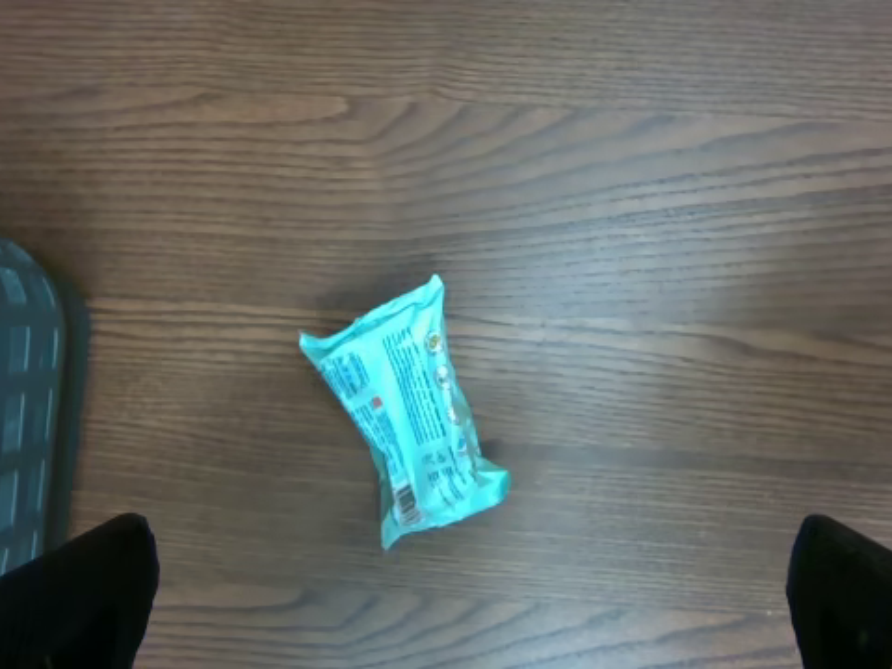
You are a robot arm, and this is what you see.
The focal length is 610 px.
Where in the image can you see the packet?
(406, 409)
